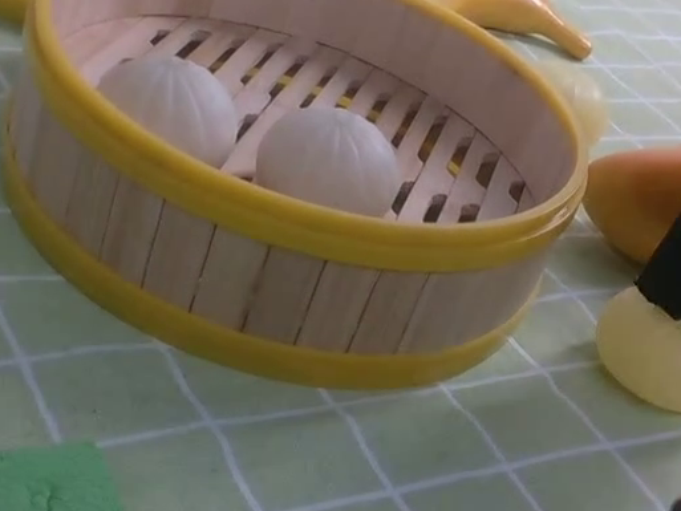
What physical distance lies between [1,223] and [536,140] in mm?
216

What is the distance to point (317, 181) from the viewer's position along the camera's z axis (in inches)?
15.95

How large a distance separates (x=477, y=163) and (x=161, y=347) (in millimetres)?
174

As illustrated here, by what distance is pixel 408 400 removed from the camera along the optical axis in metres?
0.410

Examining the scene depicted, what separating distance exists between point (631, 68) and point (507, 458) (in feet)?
1.405

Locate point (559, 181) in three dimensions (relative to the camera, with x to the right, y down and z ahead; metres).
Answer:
(0.083, -0.028, 0.461)

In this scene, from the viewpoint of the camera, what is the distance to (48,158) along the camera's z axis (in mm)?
402

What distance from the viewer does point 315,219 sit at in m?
0.362

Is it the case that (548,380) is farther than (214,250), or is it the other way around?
(548,380)

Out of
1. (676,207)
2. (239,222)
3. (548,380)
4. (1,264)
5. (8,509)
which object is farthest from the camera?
(676,207)

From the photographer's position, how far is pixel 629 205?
51.5 cm

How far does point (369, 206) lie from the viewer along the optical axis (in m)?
0.410

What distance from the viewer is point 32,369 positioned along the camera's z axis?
1.195ft

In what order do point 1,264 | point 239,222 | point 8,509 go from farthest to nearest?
point 1,264 → point 239,222 → point 8,509

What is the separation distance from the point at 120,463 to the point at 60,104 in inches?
4.76

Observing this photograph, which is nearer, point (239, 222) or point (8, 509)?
point (8, 509)

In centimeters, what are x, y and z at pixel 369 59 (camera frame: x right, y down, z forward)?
(1.3, -8.9, 54.5)

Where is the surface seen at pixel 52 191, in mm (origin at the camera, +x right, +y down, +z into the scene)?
(-98, -22, 403)

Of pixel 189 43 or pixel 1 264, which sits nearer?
pixel 1 264

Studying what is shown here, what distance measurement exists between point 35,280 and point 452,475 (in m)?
0.152

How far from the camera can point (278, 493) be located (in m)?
0.356

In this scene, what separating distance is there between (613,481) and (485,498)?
5.3 cm

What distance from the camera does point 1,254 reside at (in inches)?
15.91
